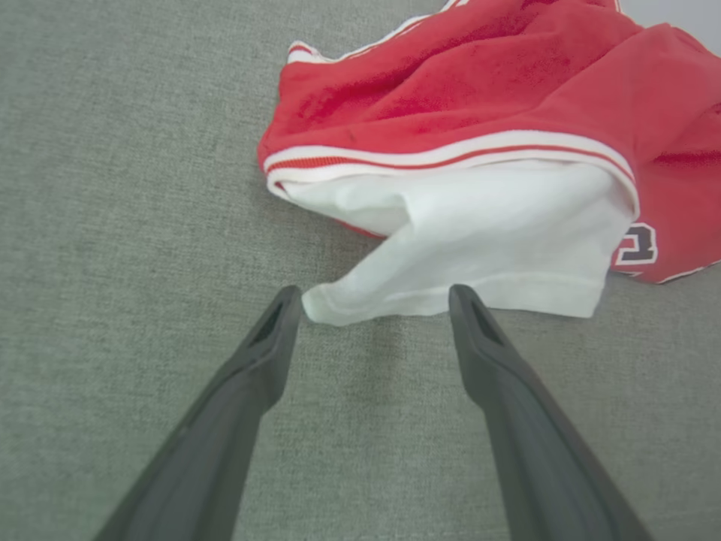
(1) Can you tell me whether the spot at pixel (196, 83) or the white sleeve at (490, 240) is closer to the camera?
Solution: The white sleeve at (490, 240).
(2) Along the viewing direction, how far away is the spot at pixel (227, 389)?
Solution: Around 2.9 inches.
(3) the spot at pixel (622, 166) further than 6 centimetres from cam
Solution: Yes.
